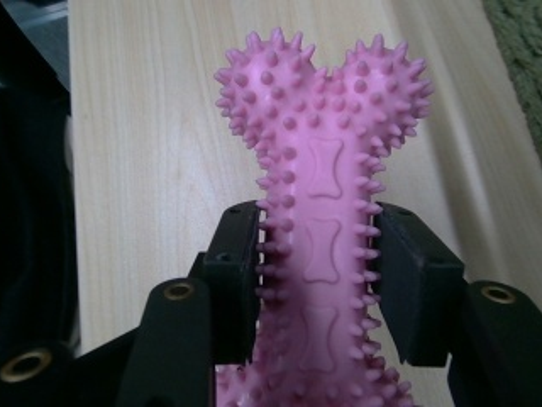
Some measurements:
The pink spiked bone toy seen at (x=322, y=170) lies at a distance from the spot at (x=363, y=292) of about 2.6cm.
In camera coordinates, the pink spiked bone toy seen at (x=322, y=170) has a depth of 7.3cm.
The spot at (x=46, y=56) is at a depth of 117.7cm.
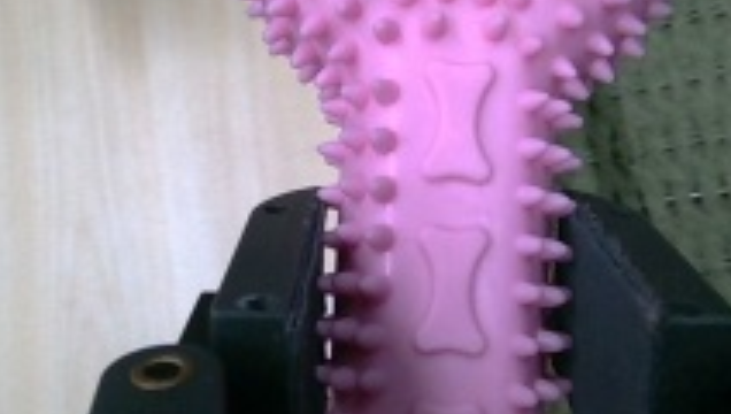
The spot at (x=418, y=46) lies at a distance from the table seen at (x=118, y=125) of about 28.1cm.
In camera coordinates, the spot at (x=46, y=56) has a depth of 34.6cm.
The spot at (x=418, y=46) is at a depth of 7.5cm.
